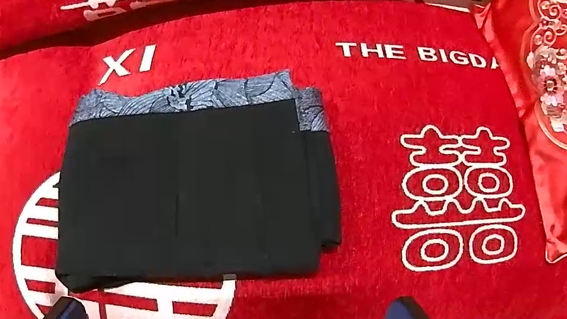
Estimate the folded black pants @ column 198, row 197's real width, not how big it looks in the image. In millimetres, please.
202
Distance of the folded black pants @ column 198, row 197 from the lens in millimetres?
336
